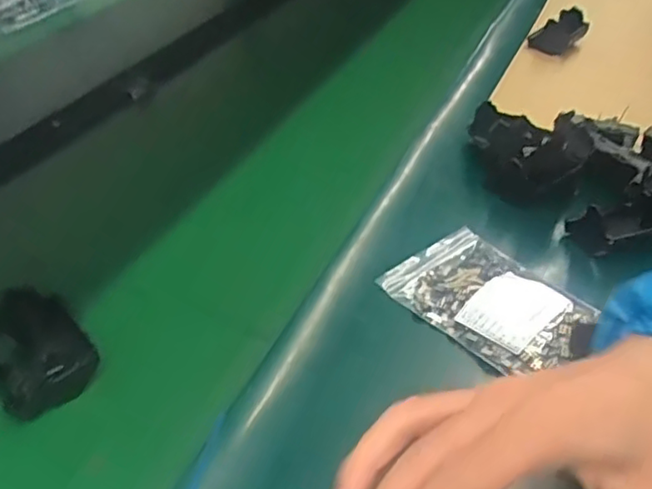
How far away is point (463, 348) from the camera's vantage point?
0.40 m

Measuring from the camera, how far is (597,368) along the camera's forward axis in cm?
26.9

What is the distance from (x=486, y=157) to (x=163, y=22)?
57.0cm

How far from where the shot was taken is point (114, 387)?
41.3 cm

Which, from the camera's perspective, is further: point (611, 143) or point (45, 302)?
point (611, 143)

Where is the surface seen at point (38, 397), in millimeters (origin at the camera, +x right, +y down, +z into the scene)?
(-161, 87, 381)

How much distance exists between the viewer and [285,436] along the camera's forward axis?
35.4cm

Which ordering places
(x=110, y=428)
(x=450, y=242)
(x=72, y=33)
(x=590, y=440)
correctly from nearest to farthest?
(x=590, y=440) → (x=110, y=428) → (x=450, y=242) → (x=72, y=33)

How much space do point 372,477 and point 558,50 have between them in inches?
25.43

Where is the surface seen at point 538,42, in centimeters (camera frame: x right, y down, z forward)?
(25.3, -23.9, 75.0)

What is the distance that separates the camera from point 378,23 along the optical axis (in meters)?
1.12

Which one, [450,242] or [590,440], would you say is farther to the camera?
[450,242]

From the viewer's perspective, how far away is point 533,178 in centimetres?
52.6

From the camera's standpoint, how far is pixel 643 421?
0.809 ft

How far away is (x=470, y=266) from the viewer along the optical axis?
461 millimetres

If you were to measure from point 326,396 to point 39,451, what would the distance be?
161 mm

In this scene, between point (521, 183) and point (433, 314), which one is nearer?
point (433, 314)

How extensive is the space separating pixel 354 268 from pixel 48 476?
8.77 inches

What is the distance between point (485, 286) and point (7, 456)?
0.990 ft

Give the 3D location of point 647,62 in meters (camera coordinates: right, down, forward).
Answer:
(0.446, -0.253, 0.861)

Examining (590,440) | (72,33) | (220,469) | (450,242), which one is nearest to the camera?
(590,440)

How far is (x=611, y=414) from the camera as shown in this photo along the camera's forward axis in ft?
0.80

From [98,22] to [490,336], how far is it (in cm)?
70.2
